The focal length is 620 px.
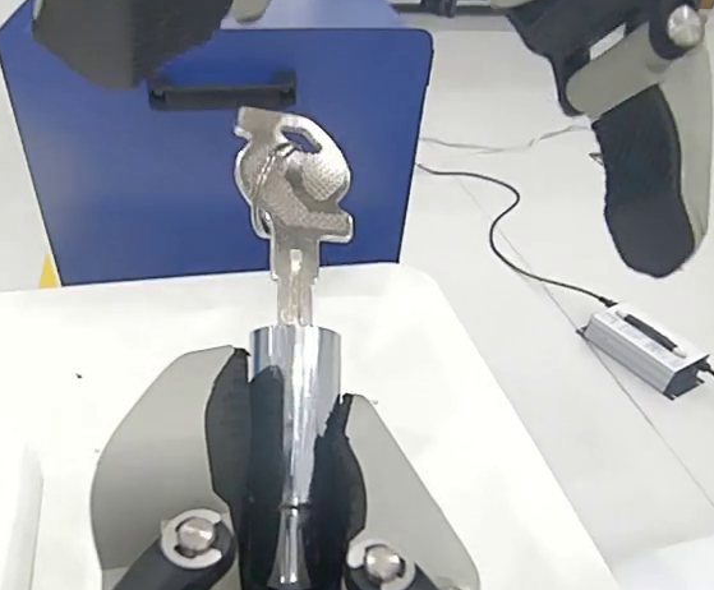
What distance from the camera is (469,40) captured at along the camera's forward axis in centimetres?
385.0

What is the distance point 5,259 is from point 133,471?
185.4 centimetres

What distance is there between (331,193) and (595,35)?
2.75 inches

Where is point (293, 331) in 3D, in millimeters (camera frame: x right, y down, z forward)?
(-13, 7, 123)

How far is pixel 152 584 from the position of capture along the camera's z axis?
7.5 cm

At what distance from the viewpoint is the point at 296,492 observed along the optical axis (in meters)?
0.105

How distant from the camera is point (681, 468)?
1300 millimetres

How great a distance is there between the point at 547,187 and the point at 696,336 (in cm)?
85.9

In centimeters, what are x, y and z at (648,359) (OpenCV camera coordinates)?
(68.7, 15.4, 150.2)

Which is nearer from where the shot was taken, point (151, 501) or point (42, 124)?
point (151, 501)

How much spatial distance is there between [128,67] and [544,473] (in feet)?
1.382

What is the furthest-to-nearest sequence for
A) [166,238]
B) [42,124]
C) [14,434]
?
[166,238] → [42,124] → [14,434]

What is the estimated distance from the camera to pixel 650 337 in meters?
1.555

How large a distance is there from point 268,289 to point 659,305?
59.03 inches

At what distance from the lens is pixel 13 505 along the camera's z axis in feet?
1.162

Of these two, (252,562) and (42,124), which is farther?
(42,124)

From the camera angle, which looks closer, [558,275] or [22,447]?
[22,447]

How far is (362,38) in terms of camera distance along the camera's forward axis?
2.038 ft

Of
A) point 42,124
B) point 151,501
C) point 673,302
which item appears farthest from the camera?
point 673,302

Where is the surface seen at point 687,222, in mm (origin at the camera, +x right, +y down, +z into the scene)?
(70, -15, 141)

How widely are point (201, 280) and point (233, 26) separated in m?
0.238

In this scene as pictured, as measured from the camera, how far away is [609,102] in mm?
152

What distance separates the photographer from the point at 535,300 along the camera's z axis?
1.770 m
